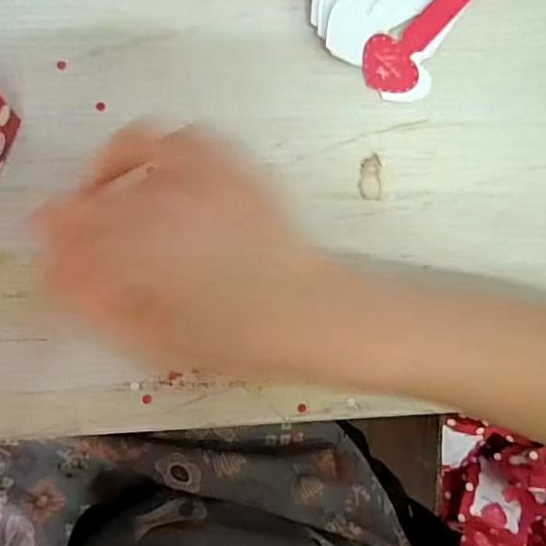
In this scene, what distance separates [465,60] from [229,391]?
0.23m

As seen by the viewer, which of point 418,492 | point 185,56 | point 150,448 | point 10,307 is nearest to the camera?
point 10,307

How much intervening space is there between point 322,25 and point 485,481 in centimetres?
70.2

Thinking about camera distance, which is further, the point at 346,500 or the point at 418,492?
the point at 418,492

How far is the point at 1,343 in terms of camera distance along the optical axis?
28.1 cm

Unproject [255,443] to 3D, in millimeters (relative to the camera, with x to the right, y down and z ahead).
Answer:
(-13, 127, 415)

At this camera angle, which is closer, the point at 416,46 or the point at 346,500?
the point at 416,46

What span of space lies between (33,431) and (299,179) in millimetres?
190

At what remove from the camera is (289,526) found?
0.40 metres

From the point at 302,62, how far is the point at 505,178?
13.4cm

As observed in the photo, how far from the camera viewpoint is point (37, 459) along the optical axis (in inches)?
17.29

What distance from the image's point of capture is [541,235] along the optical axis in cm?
33.5

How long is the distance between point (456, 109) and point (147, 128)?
18.8 centimetres

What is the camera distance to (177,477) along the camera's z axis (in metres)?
0.40

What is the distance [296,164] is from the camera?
1.029 ft

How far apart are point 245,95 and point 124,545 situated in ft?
1.01

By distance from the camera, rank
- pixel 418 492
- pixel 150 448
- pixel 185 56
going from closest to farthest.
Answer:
pixel 185 56
pixel 150 448
pixel 418 492

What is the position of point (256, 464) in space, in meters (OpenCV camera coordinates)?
(-0.012, 0.135, 0.394)

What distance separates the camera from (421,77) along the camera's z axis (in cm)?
33.2

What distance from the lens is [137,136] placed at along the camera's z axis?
23.4cm

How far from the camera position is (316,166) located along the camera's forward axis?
0.32 metres

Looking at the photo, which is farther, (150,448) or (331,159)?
(150,448)

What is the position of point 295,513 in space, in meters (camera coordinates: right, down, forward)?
(0.015, 0.166, 0.387)
